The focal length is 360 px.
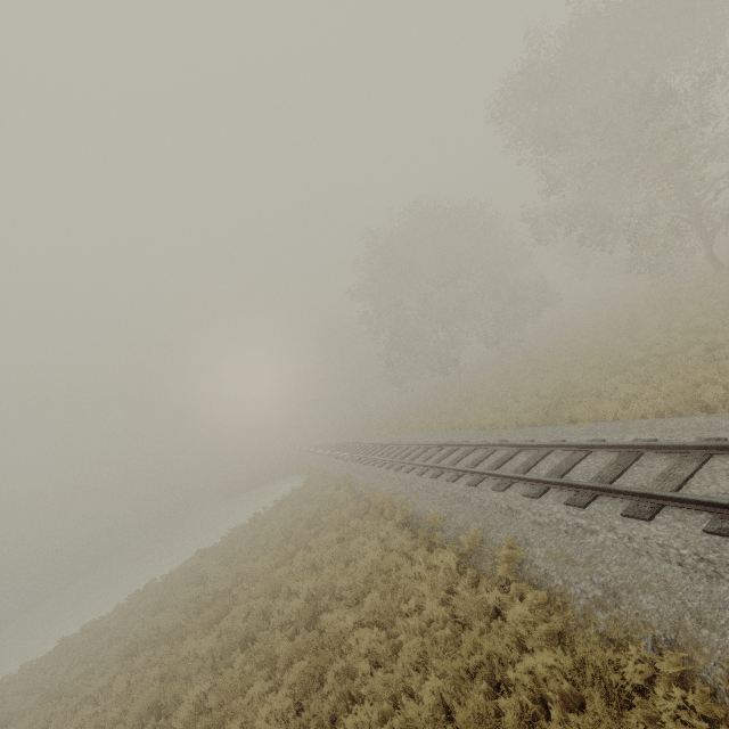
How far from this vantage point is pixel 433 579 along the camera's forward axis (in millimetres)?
7883

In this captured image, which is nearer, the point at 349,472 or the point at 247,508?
the point at 349,472

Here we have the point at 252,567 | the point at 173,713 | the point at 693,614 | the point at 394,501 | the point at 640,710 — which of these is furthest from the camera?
the point at 252,567

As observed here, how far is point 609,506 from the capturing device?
6586mm

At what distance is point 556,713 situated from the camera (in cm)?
436

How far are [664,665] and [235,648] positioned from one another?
9.90 meters

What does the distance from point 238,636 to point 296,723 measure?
172 inches

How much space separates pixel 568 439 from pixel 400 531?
17.6 ft

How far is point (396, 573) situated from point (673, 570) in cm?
626

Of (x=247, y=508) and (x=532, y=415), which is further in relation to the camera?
(x=247, y=508)

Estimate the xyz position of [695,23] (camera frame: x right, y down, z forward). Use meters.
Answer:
(15.63, -16.12, 17.22)

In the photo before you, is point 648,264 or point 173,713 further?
point 648,264

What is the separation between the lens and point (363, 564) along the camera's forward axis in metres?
9.90

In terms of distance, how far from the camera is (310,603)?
10047mm

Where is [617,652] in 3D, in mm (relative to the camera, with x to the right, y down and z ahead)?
(3265, 3705, 4695)

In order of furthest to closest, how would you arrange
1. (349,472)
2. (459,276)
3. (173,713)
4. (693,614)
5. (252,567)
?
1. (459,276)
2. (349,472)
3. (252,567)
4. (173,713)
5. (693,614)

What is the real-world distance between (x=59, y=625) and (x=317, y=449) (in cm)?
2685

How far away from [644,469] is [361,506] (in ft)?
34.9

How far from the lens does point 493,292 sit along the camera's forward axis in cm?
3262

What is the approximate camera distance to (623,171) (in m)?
18.9
